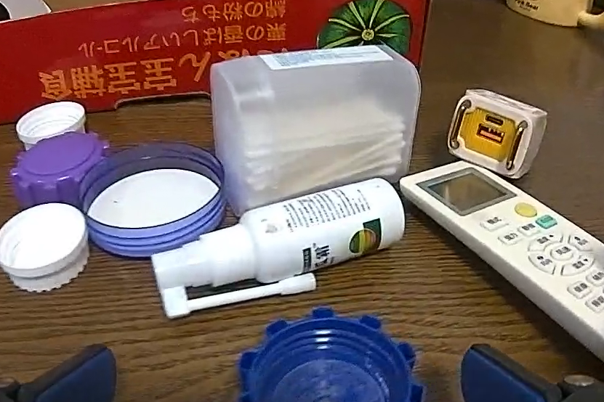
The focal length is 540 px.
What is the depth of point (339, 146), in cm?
22.9
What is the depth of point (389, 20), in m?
0.308
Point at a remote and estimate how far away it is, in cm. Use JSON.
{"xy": [541, 255], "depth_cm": 19.2}
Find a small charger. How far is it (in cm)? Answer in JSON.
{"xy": [497, 128], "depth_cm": 24.4}
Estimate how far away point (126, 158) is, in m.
0.259
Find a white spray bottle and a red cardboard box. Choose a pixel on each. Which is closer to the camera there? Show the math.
White spray bottle: at (294, 240), depth ≈ 19.6 cm
Red cardboard box: at (177, 59), depth ≈ 30.8 cm
Compare the depths: 19.6 < 30.8
Closer to the camera: white spray bottle
